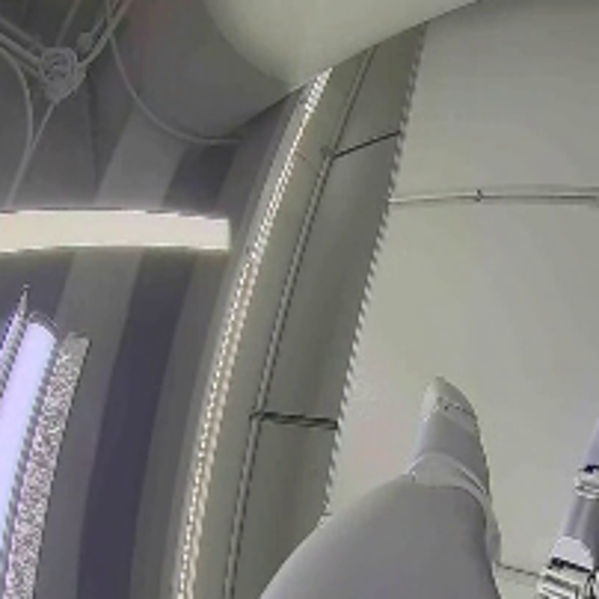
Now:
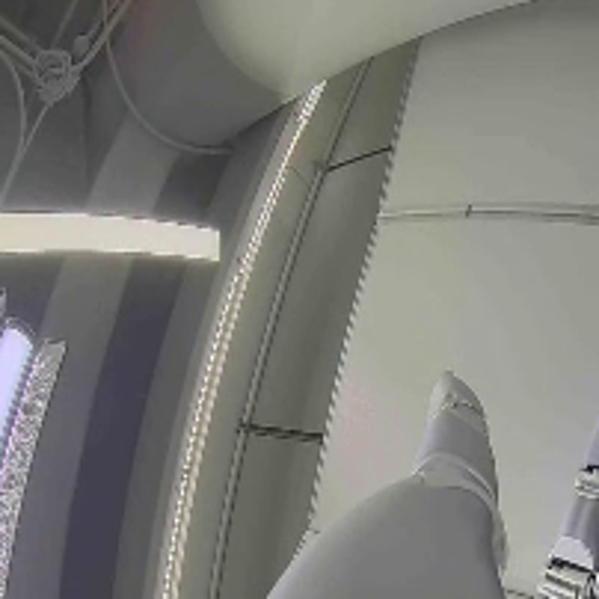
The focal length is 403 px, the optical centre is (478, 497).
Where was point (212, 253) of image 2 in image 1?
[222, 243]
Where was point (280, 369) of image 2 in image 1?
[292, 356]
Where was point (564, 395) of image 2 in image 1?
[576, 378]
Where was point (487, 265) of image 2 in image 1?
[498, 249]
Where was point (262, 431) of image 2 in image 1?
[275, 418]
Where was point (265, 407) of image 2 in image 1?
[277, 395]
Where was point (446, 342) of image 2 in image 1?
[458, 326]
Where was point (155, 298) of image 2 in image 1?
[166, 289]
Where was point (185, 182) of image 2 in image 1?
[193, 173]
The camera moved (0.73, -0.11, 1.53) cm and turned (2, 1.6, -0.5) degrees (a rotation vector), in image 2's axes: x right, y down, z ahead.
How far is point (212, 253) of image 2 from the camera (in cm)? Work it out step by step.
Match in image 1: (222, 243)
Lens distortion: too large to triangulate
Estimated depth ≈ 121.8 cm
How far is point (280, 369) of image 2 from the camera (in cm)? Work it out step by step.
Match in image 1: (292, 356)
Lens distortion: too large to triangulate
Estimated depth ≈ 170.7 cm
